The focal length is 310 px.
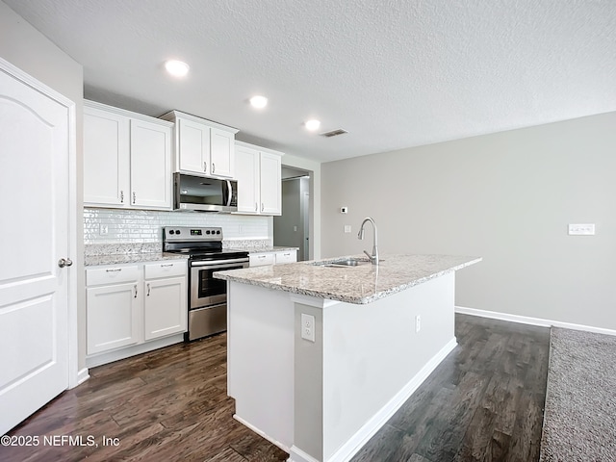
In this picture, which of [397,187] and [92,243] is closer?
[92,243]

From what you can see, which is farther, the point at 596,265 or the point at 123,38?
the point at 596,265

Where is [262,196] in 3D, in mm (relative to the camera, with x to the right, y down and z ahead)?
(-628, -469, 4305)

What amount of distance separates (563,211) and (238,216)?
3.96m

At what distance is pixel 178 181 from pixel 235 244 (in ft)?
4.45

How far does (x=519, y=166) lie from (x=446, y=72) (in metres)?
2.09

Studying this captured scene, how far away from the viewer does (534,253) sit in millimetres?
3701

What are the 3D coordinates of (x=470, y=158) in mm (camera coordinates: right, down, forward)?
(2143, -960, 4141)

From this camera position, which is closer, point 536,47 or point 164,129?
point 536,47

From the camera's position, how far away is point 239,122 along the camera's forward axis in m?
3.54

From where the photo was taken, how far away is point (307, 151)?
16.1 feet

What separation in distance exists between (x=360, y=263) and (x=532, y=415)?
4.83ft

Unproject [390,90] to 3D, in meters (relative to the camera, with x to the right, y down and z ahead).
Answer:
(0.71, -1.22, 2.72)

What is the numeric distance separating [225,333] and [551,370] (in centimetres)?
298

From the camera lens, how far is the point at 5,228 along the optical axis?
1.74 m

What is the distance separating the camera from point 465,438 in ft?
5.63

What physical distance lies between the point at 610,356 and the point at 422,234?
2320 millimetres

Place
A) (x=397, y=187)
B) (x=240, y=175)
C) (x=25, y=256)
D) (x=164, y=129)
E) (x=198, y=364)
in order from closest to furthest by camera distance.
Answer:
(x=25, y=256), (x=198, y=364), (x=164, y=129), (x=240, y=175), (x=397, y=187)

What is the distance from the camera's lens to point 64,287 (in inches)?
84.4

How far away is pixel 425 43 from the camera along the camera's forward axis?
202 centimetres

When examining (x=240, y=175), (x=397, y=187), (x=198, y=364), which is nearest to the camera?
(x=198, y=364)

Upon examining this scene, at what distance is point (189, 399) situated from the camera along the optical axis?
81.2 inches

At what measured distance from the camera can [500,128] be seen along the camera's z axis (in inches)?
148
